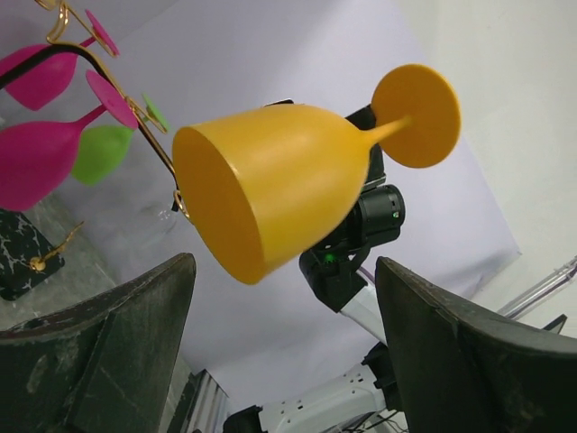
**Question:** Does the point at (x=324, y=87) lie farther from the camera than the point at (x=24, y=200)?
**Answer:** Yes.

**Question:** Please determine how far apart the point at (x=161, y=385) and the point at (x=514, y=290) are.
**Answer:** 114.3 cm.

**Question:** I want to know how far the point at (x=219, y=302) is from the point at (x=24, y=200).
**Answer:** 49.6 cm.

